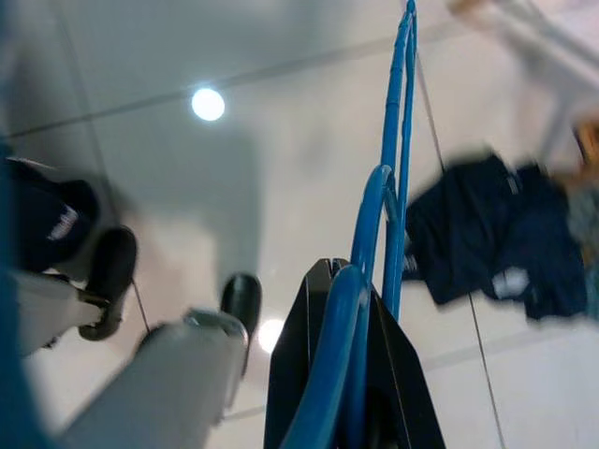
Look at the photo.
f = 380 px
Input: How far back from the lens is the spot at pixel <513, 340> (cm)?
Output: Approx. 70.5 cm
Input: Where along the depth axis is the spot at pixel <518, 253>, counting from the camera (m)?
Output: Approx. 0.625 m
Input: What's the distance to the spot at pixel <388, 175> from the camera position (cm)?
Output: Approx. 11.7 cm
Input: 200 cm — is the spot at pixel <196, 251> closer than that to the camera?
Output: Yes
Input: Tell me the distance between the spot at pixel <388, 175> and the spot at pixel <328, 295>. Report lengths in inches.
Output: Approx. 2.2 in
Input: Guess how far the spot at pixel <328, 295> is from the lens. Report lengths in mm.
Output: Approx. 76 mm
